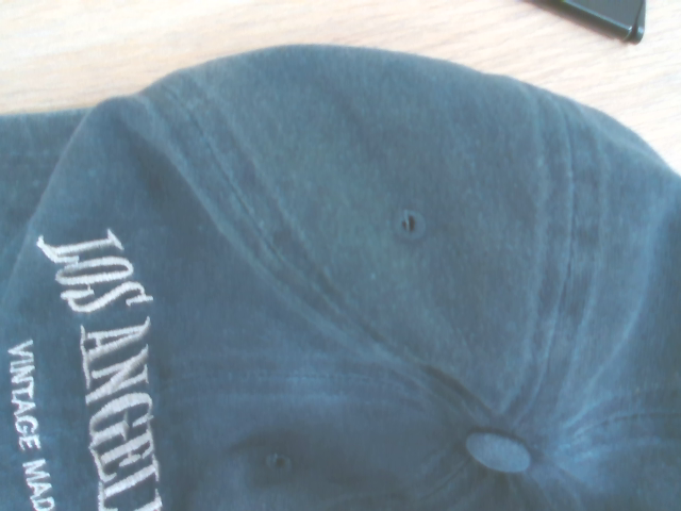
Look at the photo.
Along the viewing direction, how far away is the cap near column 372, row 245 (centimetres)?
14.5
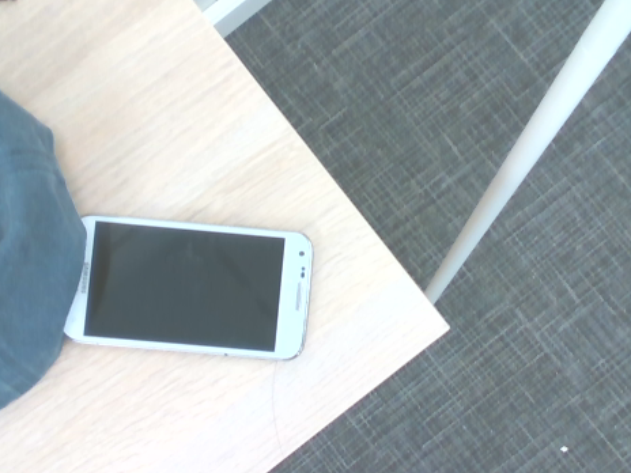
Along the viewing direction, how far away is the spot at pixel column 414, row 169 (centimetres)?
116.3
